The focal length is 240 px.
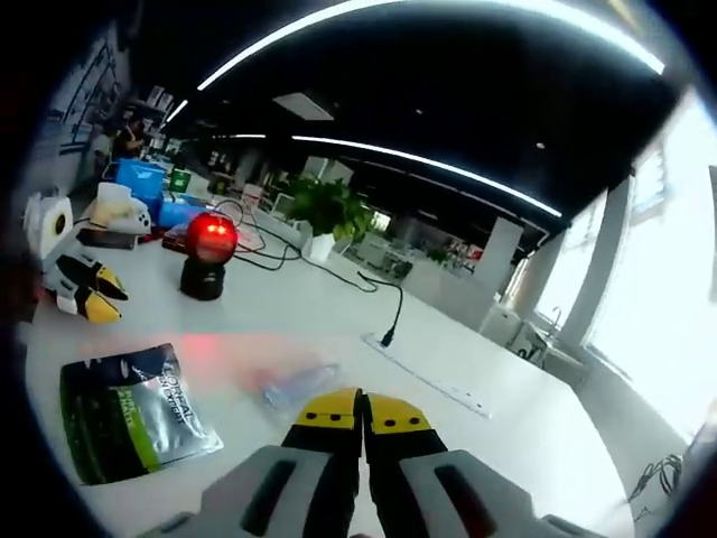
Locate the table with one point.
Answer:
[471, 448]

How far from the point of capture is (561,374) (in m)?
1.114

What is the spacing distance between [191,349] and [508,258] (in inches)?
213.32

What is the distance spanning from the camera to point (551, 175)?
2350mm

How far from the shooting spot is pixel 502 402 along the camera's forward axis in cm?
39.9

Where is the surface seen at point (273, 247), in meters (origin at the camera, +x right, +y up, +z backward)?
(-0.354, 0.105, -0.799)

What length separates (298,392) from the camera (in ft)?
0.815

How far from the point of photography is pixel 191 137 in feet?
12.315

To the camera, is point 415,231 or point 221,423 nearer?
point 221,423

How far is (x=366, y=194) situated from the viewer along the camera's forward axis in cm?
519.2

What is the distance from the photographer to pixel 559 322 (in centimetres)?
201.6

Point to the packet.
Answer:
(132,410)

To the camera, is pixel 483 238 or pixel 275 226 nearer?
pixel 275 226

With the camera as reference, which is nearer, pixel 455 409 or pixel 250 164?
pixel 455 409

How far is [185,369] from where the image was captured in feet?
0.600

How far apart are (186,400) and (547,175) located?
3.771 meters

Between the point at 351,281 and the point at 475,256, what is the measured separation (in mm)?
4630

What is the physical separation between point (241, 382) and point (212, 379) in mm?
35

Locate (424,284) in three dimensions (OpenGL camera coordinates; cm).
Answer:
(24.8, -3.7, -112.6)
